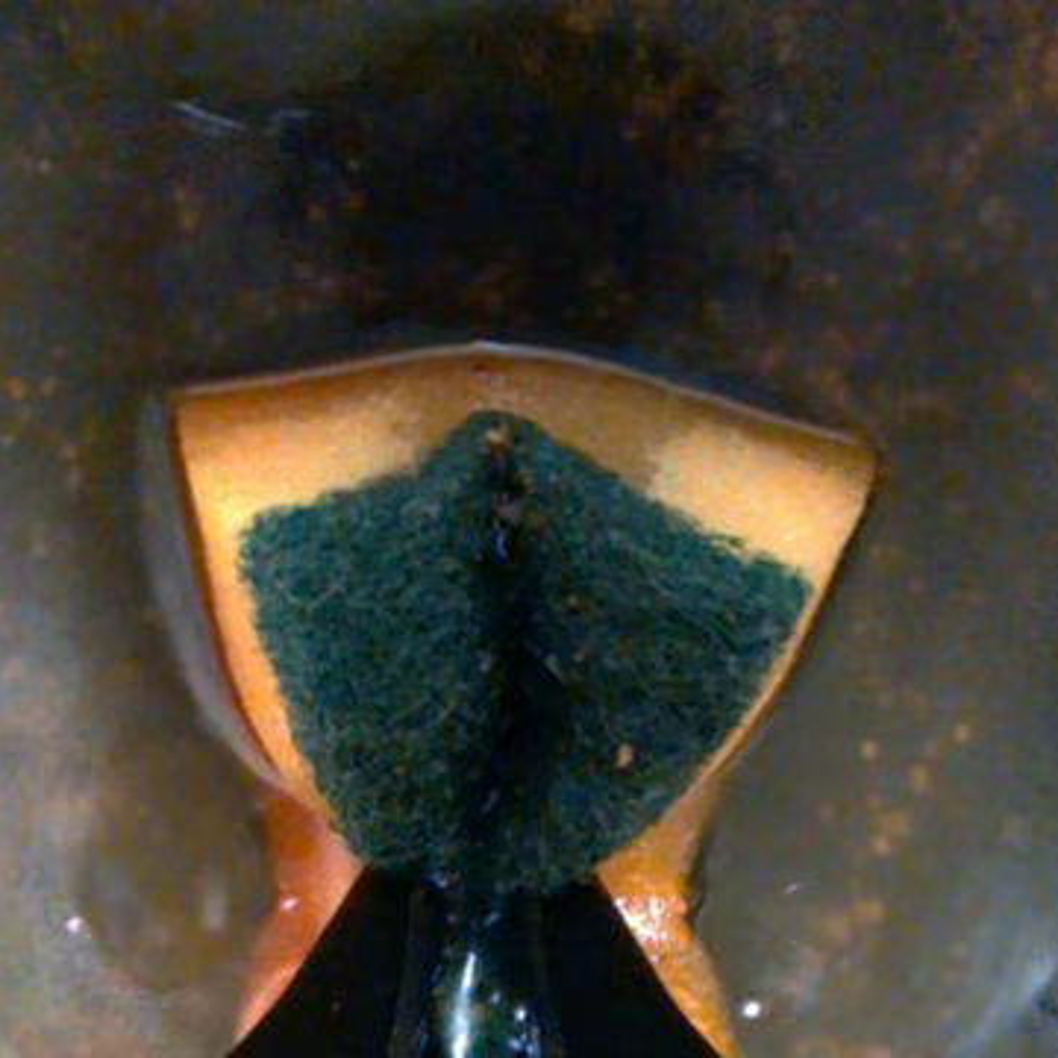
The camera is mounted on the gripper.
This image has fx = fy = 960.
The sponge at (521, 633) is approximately 4 cm in width.
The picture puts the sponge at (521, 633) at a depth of 8 cm.
